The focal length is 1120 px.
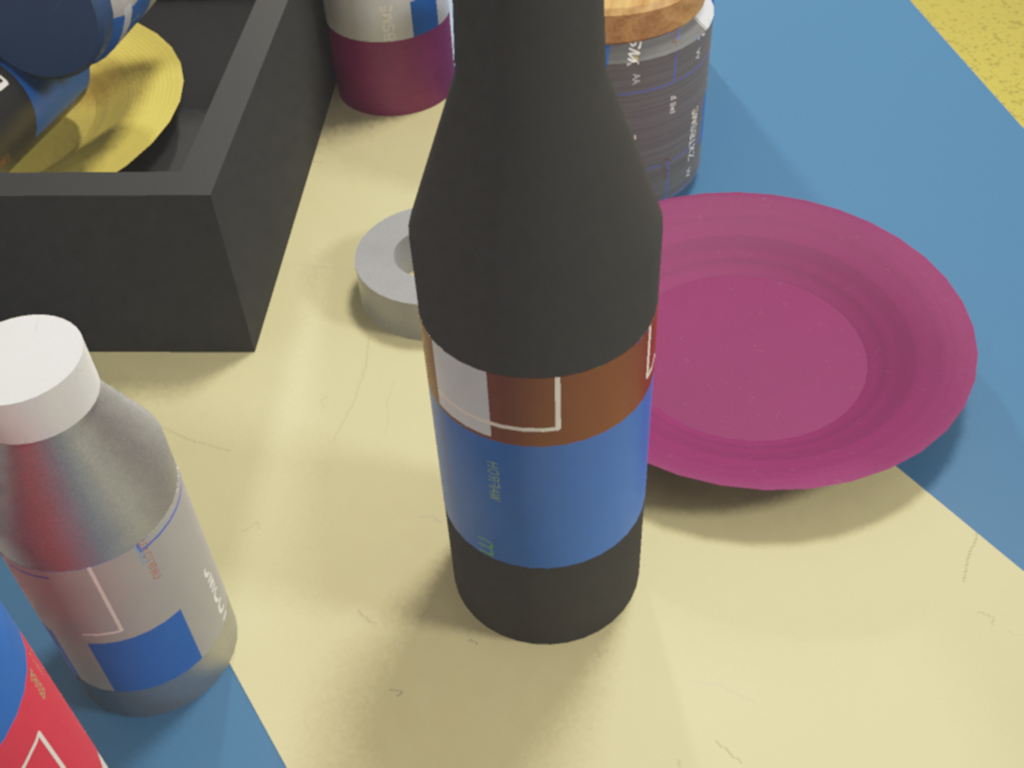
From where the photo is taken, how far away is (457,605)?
1.158ft

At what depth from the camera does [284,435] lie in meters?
0.407

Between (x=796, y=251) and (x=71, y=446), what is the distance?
296 millimetres

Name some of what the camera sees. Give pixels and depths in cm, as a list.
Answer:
- plate [798, 345]: 42.3 cm

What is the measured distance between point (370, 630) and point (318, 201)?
229 millimetres

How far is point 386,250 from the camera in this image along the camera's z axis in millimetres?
449

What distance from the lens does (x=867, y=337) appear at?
423 mm

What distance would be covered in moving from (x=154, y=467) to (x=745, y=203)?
0.905ft

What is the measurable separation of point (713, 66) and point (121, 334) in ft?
1.063

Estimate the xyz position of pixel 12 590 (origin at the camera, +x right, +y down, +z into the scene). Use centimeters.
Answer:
(-16.2, 6.7, 36.4)

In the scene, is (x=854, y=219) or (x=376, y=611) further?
(x=854, y=219)

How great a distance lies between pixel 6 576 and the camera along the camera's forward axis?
0.368 m

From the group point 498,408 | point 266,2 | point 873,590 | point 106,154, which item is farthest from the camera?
point 106,154

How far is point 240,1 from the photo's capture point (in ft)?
2.098

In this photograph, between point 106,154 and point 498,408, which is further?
point 106,154

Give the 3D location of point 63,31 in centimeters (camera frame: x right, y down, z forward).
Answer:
(-18.5, -14.5, 46.3)

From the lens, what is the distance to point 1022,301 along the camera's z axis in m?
0.441

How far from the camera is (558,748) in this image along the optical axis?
31.8cm
